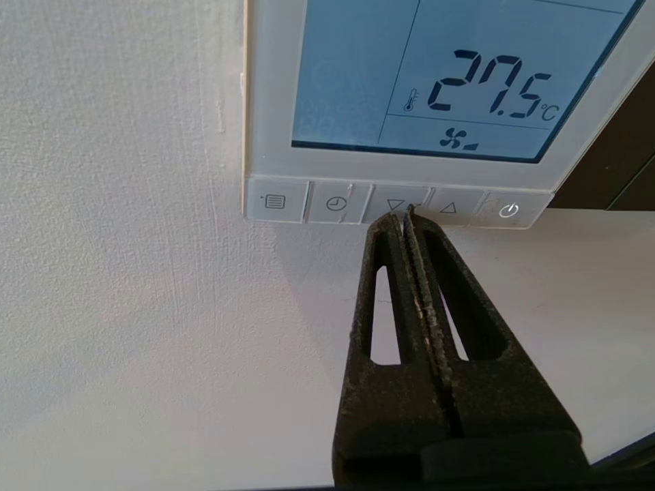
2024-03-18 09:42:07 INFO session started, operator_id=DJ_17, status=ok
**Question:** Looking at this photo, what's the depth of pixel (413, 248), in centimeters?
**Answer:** That's 10.4 centimeters.

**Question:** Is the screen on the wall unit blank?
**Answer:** No, it is showing digits and symbols.

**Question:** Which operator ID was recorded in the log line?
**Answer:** DJ_17

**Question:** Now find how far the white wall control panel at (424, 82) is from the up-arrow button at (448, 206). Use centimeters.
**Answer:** approx 3.8 centimeters

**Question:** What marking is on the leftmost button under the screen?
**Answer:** Horizontal lines in a box

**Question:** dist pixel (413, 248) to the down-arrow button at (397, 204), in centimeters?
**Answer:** Close to 1.4 centimeters.

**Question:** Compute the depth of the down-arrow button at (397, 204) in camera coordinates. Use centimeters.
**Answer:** Estimated at 11.3 centimeters.

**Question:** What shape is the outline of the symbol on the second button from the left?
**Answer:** Circle

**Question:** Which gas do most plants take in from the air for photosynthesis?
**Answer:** Carbon dioxide

